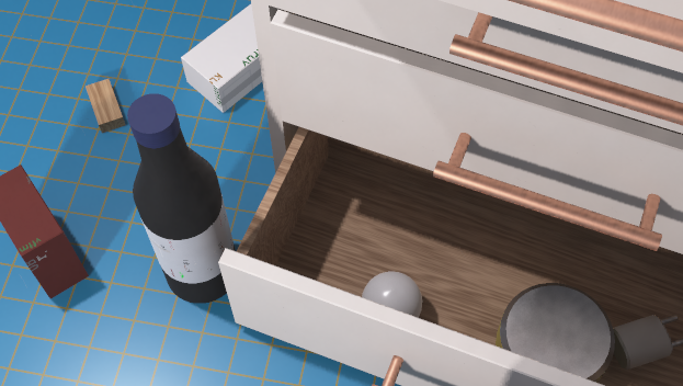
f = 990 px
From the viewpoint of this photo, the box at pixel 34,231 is 74.2 cm away.
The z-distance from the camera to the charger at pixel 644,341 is 73.6 cm.
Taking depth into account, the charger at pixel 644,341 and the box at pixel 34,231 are 46.4 cm apart.
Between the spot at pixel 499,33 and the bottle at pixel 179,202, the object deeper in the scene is the bottle at pixel 179,202.
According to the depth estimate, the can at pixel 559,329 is 73.1 cm from the camera.
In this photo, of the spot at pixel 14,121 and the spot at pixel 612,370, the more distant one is the spot at pixel 14,121.
